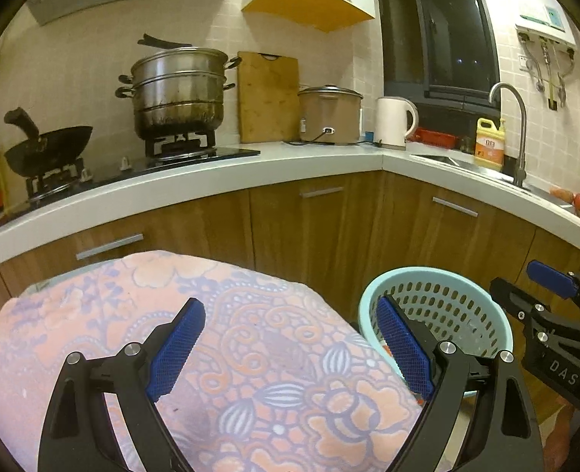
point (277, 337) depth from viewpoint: 0.209 meters.
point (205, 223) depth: 0.443 meters.
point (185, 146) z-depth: 0.605 meters.
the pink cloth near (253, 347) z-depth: 0.199 meters.
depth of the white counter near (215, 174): 0.408 meters.
